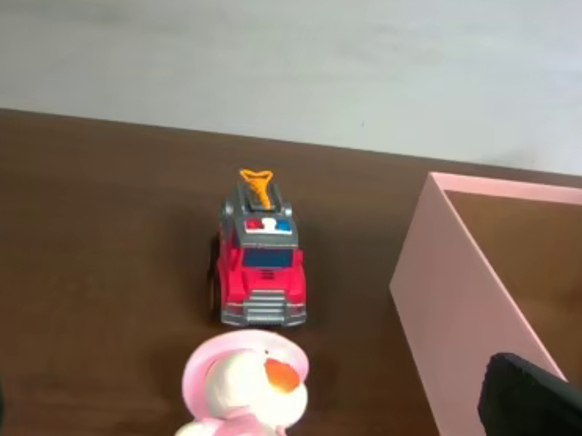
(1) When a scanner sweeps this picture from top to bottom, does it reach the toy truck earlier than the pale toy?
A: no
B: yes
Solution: B
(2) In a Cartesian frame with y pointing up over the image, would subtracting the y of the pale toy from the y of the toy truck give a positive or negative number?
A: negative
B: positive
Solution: B
